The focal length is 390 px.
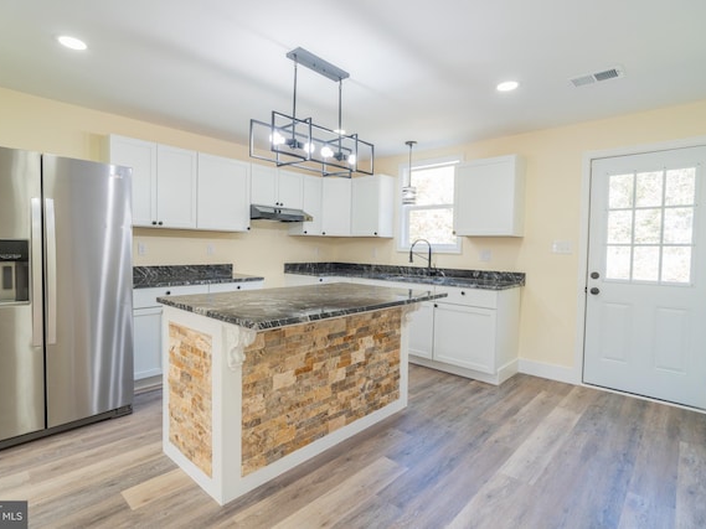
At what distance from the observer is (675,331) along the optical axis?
3206 millimetres

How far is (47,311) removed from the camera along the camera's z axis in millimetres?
2350

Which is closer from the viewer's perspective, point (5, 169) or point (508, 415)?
point (5, 169)

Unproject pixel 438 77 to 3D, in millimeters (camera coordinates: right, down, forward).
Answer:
(577, -1270, 2648)

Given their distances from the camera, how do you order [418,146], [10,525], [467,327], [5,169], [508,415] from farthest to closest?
[418,146] → [467,327] → [508,415] → [5,169] → [10,525]

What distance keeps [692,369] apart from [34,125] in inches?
219

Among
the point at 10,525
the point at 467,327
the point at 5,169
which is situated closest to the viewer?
the point at 10,525

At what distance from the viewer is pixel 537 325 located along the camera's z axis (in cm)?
393

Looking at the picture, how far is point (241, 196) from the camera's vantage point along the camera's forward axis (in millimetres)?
4090

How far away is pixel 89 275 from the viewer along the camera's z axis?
254cm

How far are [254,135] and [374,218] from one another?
67.4 inches

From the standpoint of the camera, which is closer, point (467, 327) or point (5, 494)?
point (5, 494)

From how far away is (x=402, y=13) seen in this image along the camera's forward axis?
1922 millimetres

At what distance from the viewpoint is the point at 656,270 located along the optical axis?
328 centimetres

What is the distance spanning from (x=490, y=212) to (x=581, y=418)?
6.40 ft

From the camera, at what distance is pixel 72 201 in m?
2.44

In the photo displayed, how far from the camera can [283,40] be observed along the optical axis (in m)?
2.17

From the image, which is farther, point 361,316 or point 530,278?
point 530,278

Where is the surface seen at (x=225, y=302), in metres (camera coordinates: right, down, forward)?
(-0.67, 0.20, 2.01)

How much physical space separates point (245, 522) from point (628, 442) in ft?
8.05

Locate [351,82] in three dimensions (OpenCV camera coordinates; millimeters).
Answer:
(-12, -1277, 2711)

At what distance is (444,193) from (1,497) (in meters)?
4.41

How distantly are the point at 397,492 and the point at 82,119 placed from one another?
3.74 m
